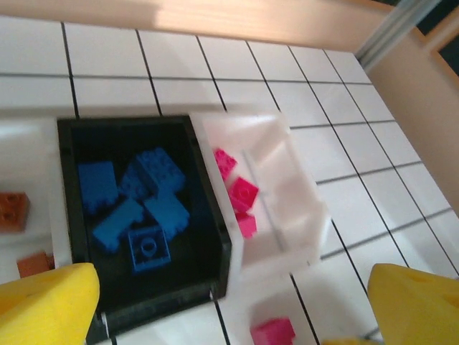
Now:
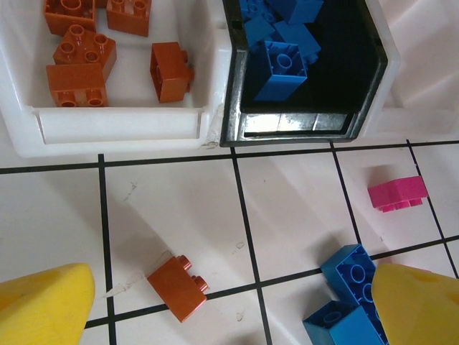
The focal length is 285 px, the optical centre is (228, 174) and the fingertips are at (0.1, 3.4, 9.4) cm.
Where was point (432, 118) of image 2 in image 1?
[293, 259]
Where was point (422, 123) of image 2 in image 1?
[285, 266]
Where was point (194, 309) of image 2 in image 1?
out of view
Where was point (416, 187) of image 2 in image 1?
[284, 332]
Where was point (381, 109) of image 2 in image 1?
[240, 272]
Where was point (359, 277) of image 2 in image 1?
out of view
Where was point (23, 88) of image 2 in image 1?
out of view
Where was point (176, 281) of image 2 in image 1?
out of view
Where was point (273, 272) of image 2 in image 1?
out of view
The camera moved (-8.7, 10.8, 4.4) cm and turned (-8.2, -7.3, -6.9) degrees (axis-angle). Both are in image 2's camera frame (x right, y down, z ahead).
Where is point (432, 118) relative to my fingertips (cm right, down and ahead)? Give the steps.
In image 1: (293, 259)
Lens distortion: small
With the camera's turn undone = (293, 259) rotated by (8.2, 7.3, 6.9) degrees = (321, 228)
Disparity in x = 321 - 432 = -111 px
Pixels from centre = 321 - 228 = 93 px
Depth = (focal length * move right - pixels from centre * move ahead) / disparity = (285 * (-8.7) - 93 * 4.4) / (-111) = (-2479.5 - 409.2) / (-111) = -2888.7 / (-111) = 26.0 cm
Right of the camera ~ 19.0 cm
Down from the camera ~ -5.2 cm
From the fingertips = (right, down, depth) - fingertips = (19.0, -5.2, 26.0) - (0.1, 3.4, 9.4) = (18.9, -8.6, 16.6) cm
Is that point where the fingertips would close? no
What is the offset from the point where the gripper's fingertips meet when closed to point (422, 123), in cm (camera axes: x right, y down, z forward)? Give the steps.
In image 1: (285, 266)
Lens distortion: small
With the camera's turn undone = (285, 266) rotated by (8.2, 7.3, 6.9) degrees = (312, 233)
Disparity in x = 312 - 422 = -110 px
Pixels from centre = 312 - 228 = 84 px
Depth = (focal length * move right - pixels from centre * move ahead) / disparity = (285 * (-8.7) - 84 * 4.4) / (-110) = (-2479.5 - 369.6) / (-110) = -2849.1 / (-110) = 25.9 cm
Right of the camera ~ 17.9 cm
Down from the camera ~ -4.6 cm
From the fingertips = (right, down, depth) - fingertips = (17.9, -4.6, 25.9) - (0.1, 3.4, 9.4) = (17.8, -8.0, 16.5) cm
Is that point where the fingertips would close? no
